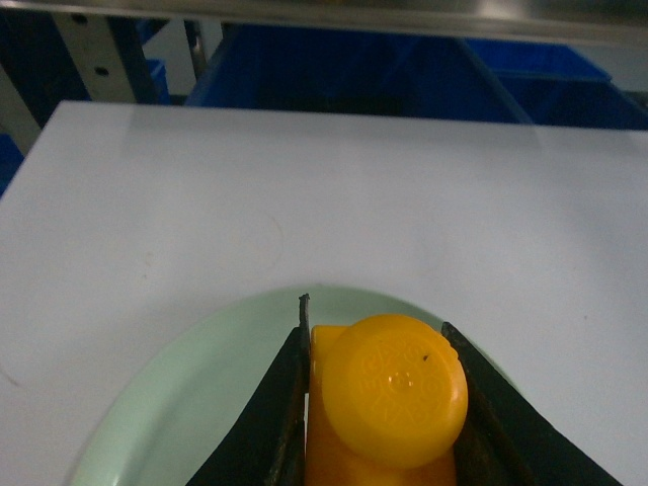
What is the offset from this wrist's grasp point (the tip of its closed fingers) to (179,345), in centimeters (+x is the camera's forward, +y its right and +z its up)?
(7.9, -7.6, -1.8)

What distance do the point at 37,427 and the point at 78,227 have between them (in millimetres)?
110

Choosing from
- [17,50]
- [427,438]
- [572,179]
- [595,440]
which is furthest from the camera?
[17,50]

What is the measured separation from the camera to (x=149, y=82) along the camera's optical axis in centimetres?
43.1

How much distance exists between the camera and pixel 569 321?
0.221 meters

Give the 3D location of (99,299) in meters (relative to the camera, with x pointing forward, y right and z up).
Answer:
(0.207, -0.119, -0.023)

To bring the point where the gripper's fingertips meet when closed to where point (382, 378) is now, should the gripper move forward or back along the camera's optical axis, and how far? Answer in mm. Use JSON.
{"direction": "back", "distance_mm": 30}

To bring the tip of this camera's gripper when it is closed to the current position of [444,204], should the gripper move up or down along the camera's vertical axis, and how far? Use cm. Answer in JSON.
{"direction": "up", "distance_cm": 5.5}

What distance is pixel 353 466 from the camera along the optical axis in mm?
71

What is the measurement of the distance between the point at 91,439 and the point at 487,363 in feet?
0.491

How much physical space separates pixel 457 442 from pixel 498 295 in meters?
0.162

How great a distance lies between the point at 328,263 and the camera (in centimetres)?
23.1

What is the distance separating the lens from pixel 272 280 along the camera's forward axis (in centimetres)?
22.1

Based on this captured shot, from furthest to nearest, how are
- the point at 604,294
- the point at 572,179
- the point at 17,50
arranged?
the point at 17,50 → the point at 572,179 → the point at 604,294

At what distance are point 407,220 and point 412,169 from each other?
48mm

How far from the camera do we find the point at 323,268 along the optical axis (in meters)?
0.228

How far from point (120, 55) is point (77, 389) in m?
0.330

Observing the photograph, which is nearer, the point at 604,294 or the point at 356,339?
the point at 356,339

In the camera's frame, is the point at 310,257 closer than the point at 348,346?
No

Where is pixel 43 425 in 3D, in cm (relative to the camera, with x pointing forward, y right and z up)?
(17.1, -12.1, -7.2)

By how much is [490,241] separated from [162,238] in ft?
0.636

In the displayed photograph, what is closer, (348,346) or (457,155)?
(348,346)

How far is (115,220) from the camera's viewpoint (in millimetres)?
238

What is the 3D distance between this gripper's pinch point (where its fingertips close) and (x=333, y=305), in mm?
101

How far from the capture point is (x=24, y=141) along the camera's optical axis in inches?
16.52

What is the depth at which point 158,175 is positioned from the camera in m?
0.262

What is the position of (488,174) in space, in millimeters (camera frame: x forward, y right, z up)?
(286, 108, 55)
